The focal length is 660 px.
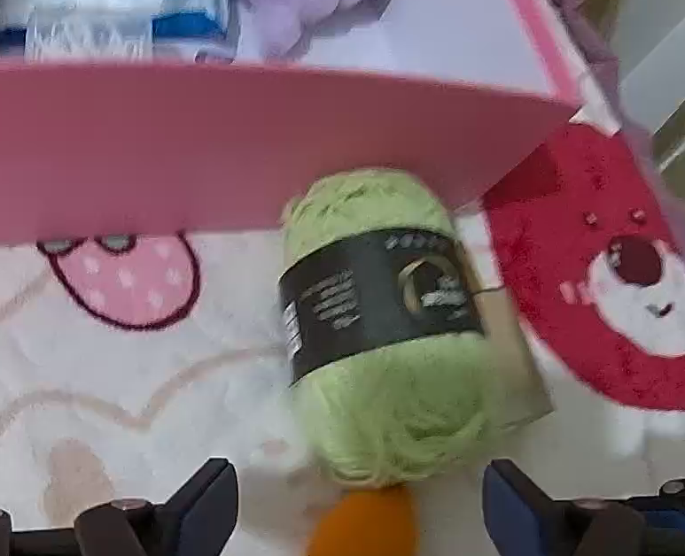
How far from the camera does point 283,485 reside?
24.1cm

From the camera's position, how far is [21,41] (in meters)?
0.27

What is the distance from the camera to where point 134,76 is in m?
0.18

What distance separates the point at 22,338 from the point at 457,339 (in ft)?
0.53

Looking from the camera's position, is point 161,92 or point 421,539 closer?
point 161,92

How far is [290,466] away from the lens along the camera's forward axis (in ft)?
0.81

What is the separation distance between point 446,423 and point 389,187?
3.61 inches

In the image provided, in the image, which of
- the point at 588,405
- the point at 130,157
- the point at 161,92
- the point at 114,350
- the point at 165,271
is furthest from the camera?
the point at 588,405

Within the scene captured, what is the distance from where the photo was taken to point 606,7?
2.359 feet

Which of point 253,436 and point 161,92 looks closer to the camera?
point 161,92

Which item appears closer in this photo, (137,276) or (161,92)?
(161,92)

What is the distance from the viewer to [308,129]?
0.23 metres

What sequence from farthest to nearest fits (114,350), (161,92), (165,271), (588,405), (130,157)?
(588,405), (165,271), (114,350), (130,157), (161,92)

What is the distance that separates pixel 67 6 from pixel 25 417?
0.640ft

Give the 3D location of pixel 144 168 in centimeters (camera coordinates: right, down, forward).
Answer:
(-6.9, -3.9, 22.4)

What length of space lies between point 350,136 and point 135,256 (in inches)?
3.99

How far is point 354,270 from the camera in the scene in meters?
0.23

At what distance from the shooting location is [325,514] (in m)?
0.24

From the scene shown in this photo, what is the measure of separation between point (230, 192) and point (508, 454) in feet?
0.55

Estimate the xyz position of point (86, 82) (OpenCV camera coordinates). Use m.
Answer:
(-0.073, -0.056, 0.173)

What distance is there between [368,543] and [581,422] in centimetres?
14.9

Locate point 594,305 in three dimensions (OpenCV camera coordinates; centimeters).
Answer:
(14.1, 1.4, 35.3)

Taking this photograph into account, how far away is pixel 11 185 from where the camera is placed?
206 millimetres
